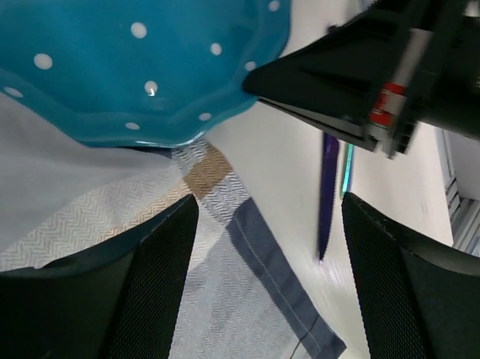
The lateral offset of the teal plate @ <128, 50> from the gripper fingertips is 75 mm left.
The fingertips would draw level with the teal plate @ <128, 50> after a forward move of 75 mm.
